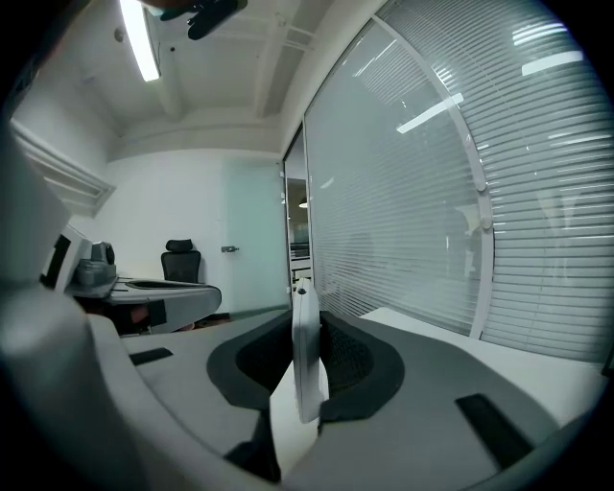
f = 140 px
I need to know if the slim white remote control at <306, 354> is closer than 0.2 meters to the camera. Yes
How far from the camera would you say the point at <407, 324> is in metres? 0.400 meters
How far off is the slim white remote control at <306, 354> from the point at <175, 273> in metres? 2.117 meters
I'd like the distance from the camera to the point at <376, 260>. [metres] 0.619 meters
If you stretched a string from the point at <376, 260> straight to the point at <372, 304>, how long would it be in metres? 0.225 meters
